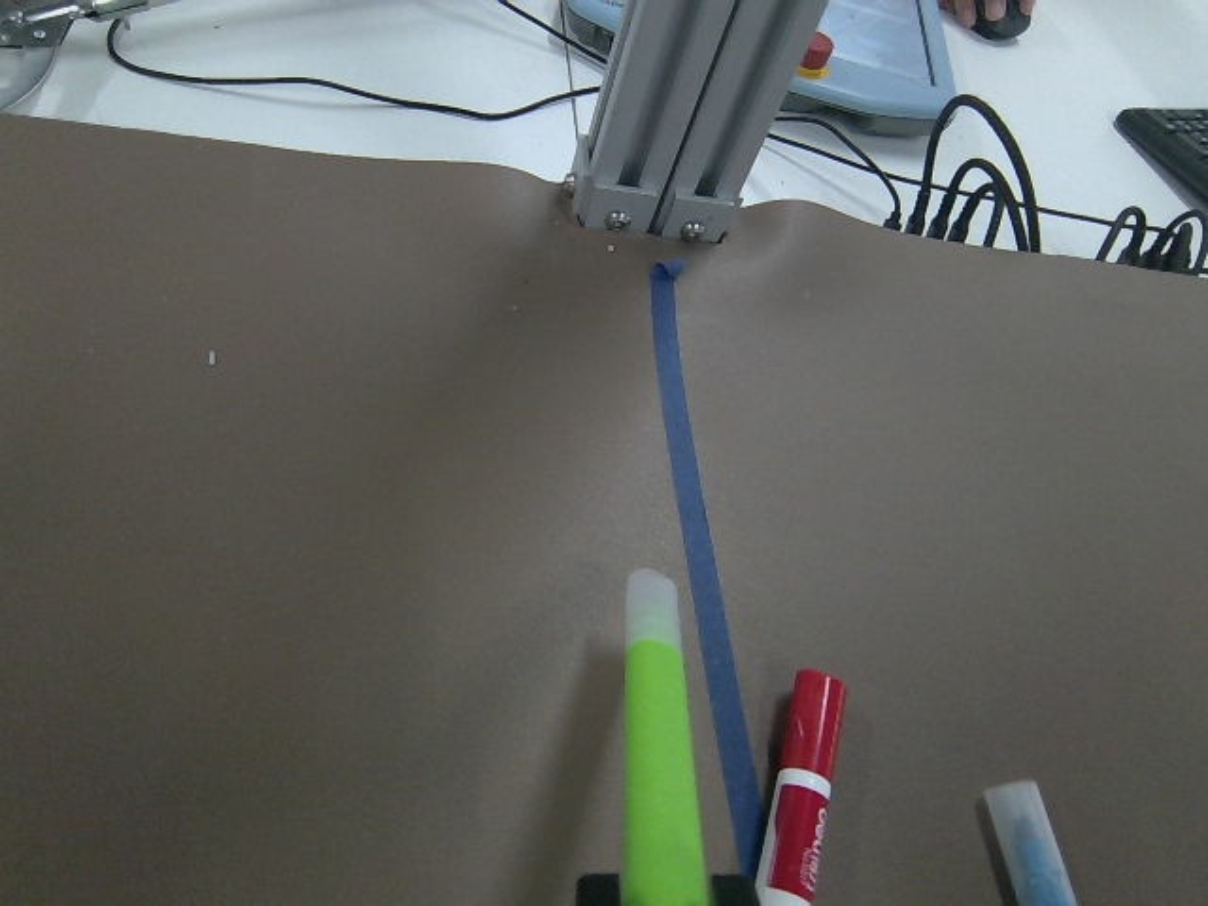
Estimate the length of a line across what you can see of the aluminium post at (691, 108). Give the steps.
Actual size ≈ 6.6 cm
Edge pixels: (604, 79), (766, 134)
Apparent size = √((766 - 604)² + (134 - 79)²) = 171 px
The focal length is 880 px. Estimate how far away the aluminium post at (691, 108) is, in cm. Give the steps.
Distance = focal length · actual size / apparent size = 880 · 6.6 / 171 = 34.0 cm
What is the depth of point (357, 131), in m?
0.532
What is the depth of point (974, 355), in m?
0.384
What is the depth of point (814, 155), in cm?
63.1
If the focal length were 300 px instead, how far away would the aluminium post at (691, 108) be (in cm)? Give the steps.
Distance = focal length · actual size / apparent size = 300 · 6.6 / 171 = 11.6 cm
